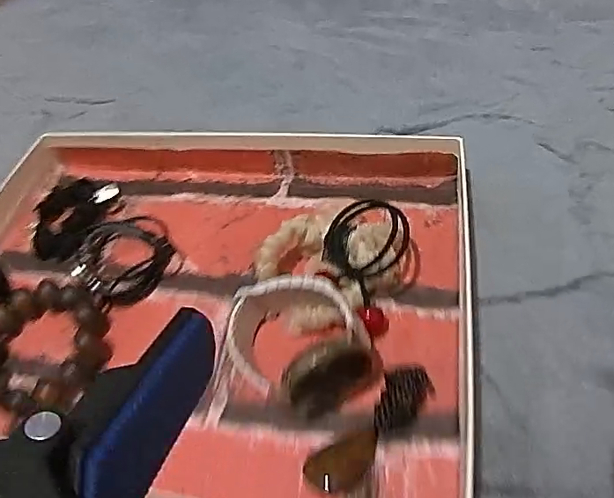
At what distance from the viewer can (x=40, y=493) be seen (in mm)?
65

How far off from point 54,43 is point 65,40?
0.055 feet

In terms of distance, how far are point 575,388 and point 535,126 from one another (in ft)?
0.715

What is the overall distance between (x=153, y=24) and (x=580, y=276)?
544 mm

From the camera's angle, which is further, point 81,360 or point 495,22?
point 495,22

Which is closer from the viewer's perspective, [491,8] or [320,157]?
[320,157]

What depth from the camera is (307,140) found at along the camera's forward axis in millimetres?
358

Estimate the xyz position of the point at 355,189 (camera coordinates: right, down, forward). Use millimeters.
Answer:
(32, -40, 361)

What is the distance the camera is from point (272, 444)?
251 mm

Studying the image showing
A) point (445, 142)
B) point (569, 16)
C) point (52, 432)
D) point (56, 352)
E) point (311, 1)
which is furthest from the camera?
point (311, 1)

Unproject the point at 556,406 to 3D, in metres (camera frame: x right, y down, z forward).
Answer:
(0.116, 0.081, 0.238)

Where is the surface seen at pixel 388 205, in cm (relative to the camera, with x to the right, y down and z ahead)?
(4.7, -2.5, 31.2)

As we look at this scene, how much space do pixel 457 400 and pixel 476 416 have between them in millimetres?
12

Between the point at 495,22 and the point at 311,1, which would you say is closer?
the point at 495,22

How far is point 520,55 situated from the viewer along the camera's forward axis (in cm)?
44.5

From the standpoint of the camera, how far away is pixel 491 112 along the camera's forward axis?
0.395 metres

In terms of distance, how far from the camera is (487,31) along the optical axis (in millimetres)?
482

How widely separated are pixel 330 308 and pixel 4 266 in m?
0.250

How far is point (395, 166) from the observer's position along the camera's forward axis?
13.91 inches

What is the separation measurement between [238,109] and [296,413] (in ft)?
0.899

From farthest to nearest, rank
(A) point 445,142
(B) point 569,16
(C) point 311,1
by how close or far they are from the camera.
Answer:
(C) point 311,1, (B) point 569,16, (A) point 445,142

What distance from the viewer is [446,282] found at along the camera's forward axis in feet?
0.977

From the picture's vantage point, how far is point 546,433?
0.230 meters
